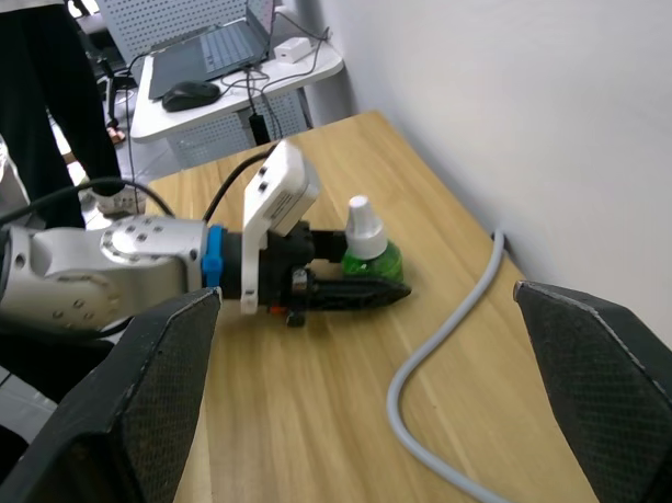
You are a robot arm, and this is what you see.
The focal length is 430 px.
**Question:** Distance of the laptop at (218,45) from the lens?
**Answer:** 95.2 centimeters

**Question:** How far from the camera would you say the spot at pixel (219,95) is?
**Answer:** 76.9 centimeters

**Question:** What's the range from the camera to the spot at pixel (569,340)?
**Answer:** 8.2 centimeters

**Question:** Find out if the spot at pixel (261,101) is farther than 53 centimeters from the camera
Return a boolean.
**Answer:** True

